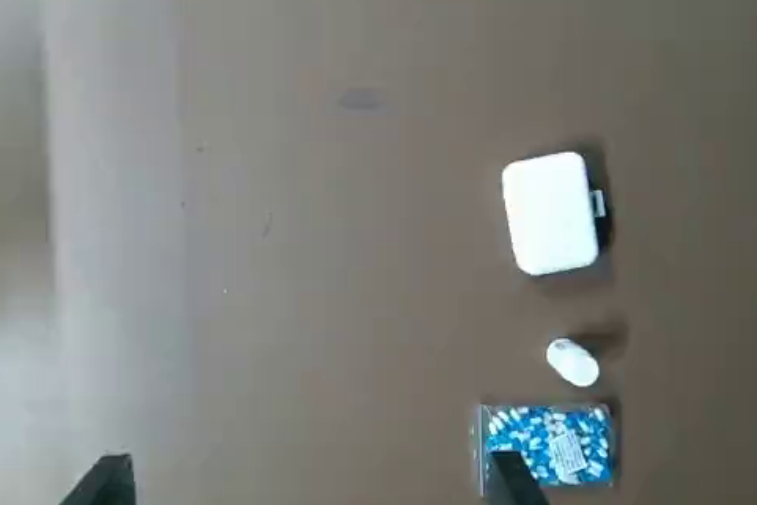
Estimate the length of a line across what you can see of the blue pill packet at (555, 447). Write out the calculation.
Real size ~ 13.4 cm
Opposite edges: (483, 449), (615, 446)
Apparent size = sqrt((615 - 483)**2 + (449 - 446)**2) = 132 px
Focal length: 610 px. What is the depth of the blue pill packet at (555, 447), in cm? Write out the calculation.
Depth = focal length * real size / apparent size = 610 * 13.4 / 132 = 61.9 cm
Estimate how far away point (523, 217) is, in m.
0.576
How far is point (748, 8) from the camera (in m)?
0.579
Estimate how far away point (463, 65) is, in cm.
58.5
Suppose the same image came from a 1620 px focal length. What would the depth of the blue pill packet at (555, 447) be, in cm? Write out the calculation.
Depth = focal length * real size / apparent size = 1620 * 13.4 / 132 = 164.5 cm
